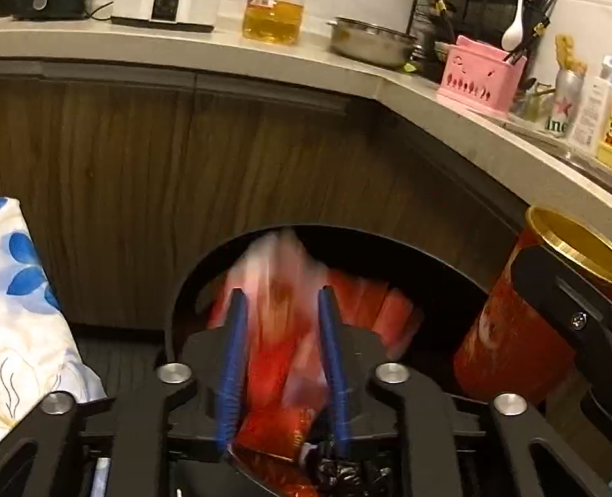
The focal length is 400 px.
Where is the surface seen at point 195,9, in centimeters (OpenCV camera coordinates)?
(-25.0, -54.3, 74.7)

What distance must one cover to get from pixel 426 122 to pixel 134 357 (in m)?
0.85

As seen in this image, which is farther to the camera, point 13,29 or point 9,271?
point 13,29

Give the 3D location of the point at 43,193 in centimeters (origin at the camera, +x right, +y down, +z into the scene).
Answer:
(-52.4, -9.9, 65.0)

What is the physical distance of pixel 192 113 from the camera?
650 mm

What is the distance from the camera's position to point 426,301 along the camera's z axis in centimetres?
30.0

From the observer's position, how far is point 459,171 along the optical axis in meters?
0.51

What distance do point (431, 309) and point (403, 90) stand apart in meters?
0.43

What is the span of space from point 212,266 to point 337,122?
1.873 feet

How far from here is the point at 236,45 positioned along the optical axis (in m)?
0.62

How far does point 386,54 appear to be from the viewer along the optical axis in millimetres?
970

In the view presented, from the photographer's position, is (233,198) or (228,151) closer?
(228,151)

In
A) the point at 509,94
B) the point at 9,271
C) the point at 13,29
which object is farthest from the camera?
the point at 509,94

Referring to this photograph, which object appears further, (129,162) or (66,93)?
(129,162)

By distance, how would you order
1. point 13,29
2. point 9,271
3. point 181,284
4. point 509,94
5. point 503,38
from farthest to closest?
point 503,38
point 509,94
point 13,29
point 9,271
point 181,284

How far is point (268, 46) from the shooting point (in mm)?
720

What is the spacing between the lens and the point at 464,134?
1.504 feet

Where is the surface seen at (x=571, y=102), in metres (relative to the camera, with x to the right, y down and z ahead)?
(0.670, -0.338, 0.759)

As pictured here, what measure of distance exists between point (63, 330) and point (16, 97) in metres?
0.57

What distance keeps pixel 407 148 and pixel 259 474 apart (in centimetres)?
54.4

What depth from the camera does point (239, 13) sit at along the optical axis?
101.1 cm

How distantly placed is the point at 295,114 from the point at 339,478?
0.61 metres

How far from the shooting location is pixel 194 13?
29.68 inches
